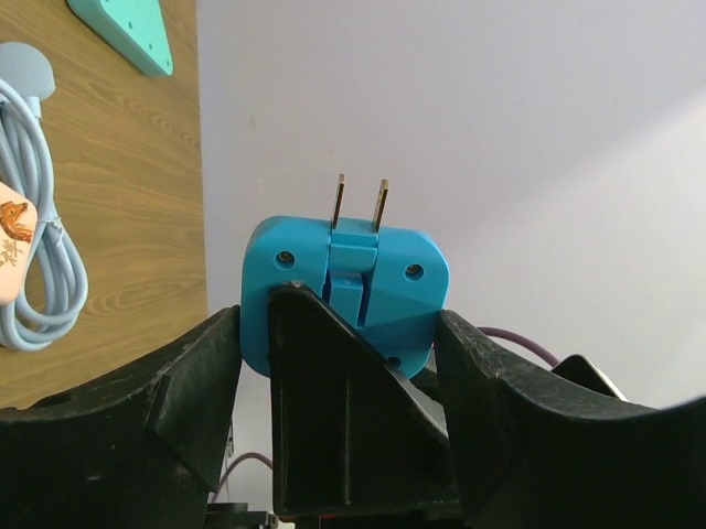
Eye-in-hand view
From the camera's perspective, is 'to the right of the blue plug' a wrong description of where the pale blue power strip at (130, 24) is?
Answer: Yes.
If this picture were rotated 90 degrees counterclockwise, which of the blue plug or the pale blue power strip would be further left?
Answer: The pale blue power strip.
Relative to the pale blue power strip, which way, left or right in the camera view, is the gripper's sideways misalignment?
Answer: Right.
If the camera fired its flash, would the blue plug catch more of that light than the pale blue power strip?
Answer: Yes.
